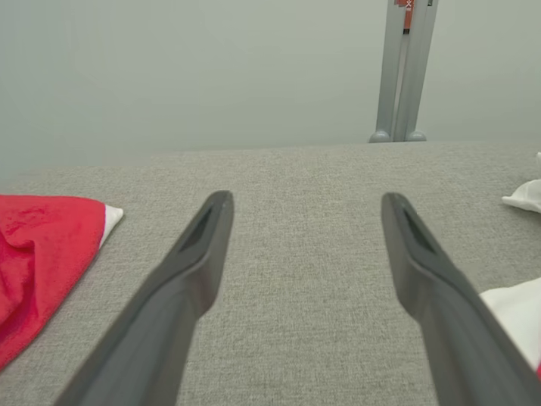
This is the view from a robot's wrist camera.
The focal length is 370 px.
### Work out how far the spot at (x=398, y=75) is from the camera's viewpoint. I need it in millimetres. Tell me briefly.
634 millimetres or so.

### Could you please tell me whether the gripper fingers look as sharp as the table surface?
No, the gripper fingers look blurrier than the textured surface between them.

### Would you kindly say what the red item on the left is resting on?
A grey, textured surface

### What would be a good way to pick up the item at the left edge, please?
Since it looks like soft fabric, pinch a raised fold gently and lift it slowly.

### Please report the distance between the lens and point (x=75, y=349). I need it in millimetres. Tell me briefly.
It's roughly 215 millimetres from the lens.

